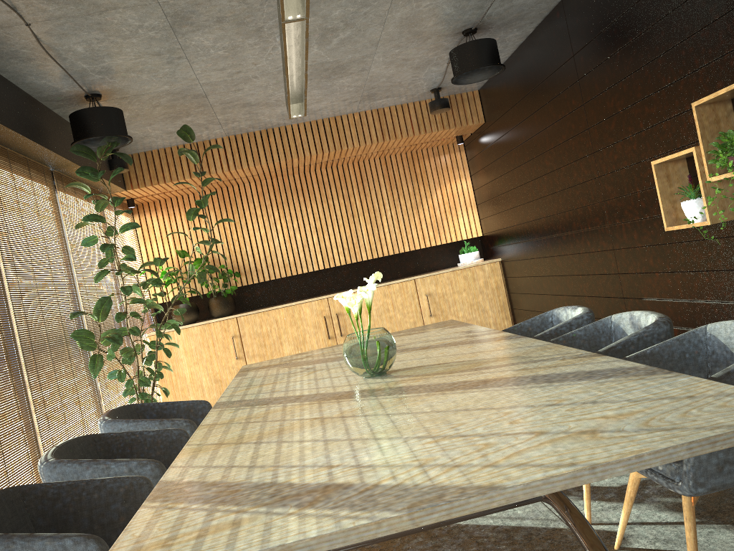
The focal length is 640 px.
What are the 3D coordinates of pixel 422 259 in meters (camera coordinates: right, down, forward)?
(0.83, -0.24, 9.55)

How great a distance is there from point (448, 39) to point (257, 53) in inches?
74.0

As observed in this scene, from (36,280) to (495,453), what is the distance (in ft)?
15.4

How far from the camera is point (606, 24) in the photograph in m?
5.03

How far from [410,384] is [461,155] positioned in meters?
6.99

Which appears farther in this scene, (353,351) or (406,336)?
(406,336)

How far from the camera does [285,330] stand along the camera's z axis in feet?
28.0

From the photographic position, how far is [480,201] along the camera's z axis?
921 cm

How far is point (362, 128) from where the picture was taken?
27.0 ft

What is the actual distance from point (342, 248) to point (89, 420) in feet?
14.5

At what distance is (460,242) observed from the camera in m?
9.62

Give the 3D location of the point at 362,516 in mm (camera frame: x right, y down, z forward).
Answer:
(-11, 566, 1496)

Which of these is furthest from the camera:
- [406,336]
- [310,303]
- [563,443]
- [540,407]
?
[310,303]

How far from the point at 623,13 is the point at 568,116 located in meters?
1.29

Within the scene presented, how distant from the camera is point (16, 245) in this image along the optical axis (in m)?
5.00

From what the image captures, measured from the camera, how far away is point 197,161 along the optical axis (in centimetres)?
641

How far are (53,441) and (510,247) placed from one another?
5.77 meters

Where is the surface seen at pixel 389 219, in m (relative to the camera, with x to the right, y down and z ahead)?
(0.33, -0.82, 9.31)

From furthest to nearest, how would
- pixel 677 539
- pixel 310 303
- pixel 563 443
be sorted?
pixel 310 303
pixel 677 539
pixel 563 443

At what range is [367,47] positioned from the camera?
5.85m

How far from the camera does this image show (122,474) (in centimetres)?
296

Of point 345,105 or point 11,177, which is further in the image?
point 345,105

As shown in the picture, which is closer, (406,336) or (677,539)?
(677,539)
